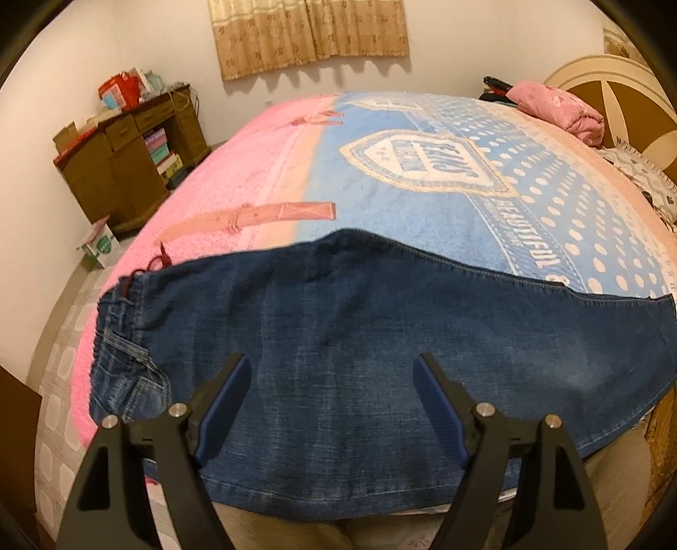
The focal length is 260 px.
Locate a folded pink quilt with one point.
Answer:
[559, 107]

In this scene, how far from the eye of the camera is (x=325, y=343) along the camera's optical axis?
0.675 feet

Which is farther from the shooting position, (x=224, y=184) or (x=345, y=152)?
(x=345, y=152)

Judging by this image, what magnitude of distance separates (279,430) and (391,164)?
1.515 feet

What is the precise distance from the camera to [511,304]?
0.706 ft

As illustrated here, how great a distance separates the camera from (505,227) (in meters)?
0.315

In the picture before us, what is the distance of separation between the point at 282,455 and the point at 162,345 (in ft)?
0.505

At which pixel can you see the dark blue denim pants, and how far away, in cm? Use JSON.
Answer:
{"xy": [381, 338], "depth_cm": 21.0}

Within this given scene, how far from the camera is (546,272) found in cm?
24.8

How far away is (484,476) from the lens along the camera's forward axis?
0.136 ft

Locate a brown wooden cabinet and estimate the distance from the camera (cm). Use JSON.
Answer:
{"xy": [126, 170], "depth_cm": 107.8}

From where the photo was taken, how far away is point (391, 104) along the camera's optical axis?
33.20 inches

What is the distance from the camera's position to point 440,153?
496 mm

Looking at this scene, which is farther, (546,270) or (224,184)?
(224,184)

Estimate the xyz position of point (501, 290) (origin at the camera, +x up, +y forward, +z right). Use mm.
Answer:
(-14, 225, 166)

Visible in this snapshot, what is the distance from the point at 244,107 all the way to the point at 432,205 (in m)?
2.286

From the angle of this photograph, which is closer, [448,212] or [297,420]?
[297,420]

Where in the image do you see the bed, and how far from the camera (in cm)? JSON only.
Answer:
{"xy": [423, 177], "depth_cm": 41.7}

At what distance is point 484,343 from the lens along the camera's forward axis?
198mm

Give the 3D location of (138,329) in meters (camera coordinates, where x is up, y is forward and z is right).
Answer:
(-0.054, 0.206, -0.208)

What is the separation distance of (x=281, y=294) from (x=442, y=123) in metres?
0.779
